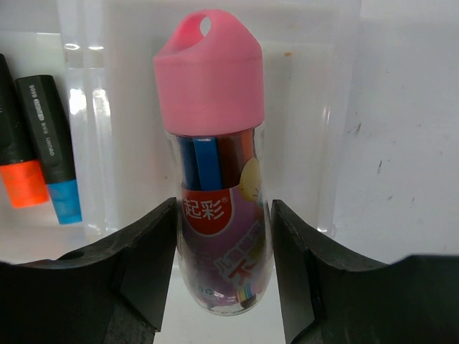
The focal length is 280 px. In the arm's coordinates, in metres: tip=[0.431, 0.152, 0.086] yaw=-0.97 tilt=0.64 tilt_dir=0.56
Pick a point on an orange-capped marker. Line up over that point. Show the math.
Orange-capped marker: at (18, 168)
Going straight down, the gripper lands at: (224, 205)
Error right in the image: about -0.144 m
Error up in the image: about 0.010 m
Image right, in the arm's axes = (cos(yaw), sin(yaw)) = (cos(-0.97), sin(-0.97)) = (0.565, -0.825)
Image up, in the arm's axes = (-sin(yaw), cos(yaw)) = (0.825, 0.565)
Move = error right * image right + error up * image up = -0.144 * (0.565, -0.825) + 0.010 * (0.825, 0.565) = (-0.073, 0.124) m
Target = tip + move = (0.431, 0.152) + (-0.073, 0.124) = (0.358, 0.276) m
Length of the move = sqrt((-0.073)^2 + 0.124^2) = 0.144 m
Lined up before moving (within 0.02 m)? 0.144 >= 0.02, so no
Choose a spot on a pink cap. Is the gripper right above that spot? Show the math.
Pink cap: at (211, 93)
Going straight down, the gripper lands at: (224, 205)
Error right in the image: about -0.004 m
Error up in the image: about 0.056 m
Image right, in the arm's axes = (cos(yaw), sin(yaw)) = (cos(-0.97), sin(-0.97)) = (0.565, -0.825)
Image up, in the arm's axes = (-sin(yaw), cos(yaw)) = (0.825, 0.565)
Move = error right * image right + error up * image up = -0.004 * (0.565, -0.825) + 0.056 * (0.825, 0.565) = (0.044, 0.035) m
Target = tip + move = (0.431, 0.152) + (0.044, 0.035) = (0.475, 0.187) m
Length of the move = sqrt(0.044^2 + 0.035^2) = 0.056 m
Lined up (within 0.02 m)? 0.056 >= 0.02, so no
